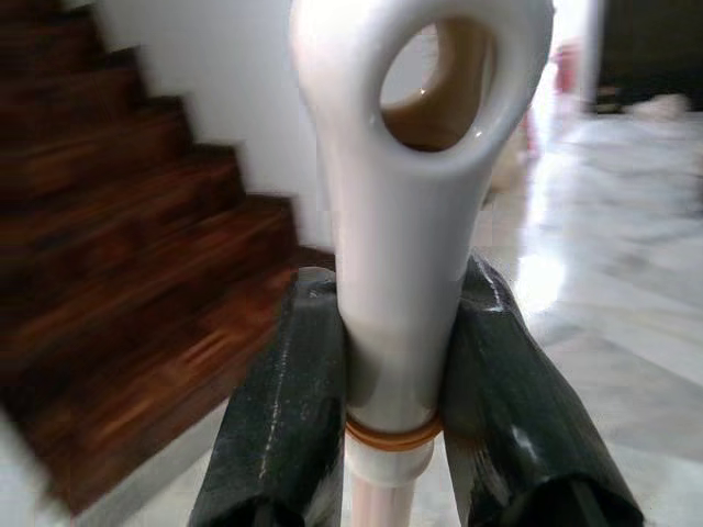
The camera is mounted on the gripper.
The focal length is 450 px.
Operator: What's the depth of the broom handle at pixel (401, 220) in this frame? In inches, please.
Robot: 2.4 in
Operator: depth of the spot at pixel (68, 446)
In inches, please.
Robot: 34.1 in
Operator: Need depth of the spot at pixel (388, 480) from the camera. In inches, please.
Robot: 4.1 in
Operator: Distance of the spot at pixel (444, 372) from camera < 6 in?
Robot: Yes
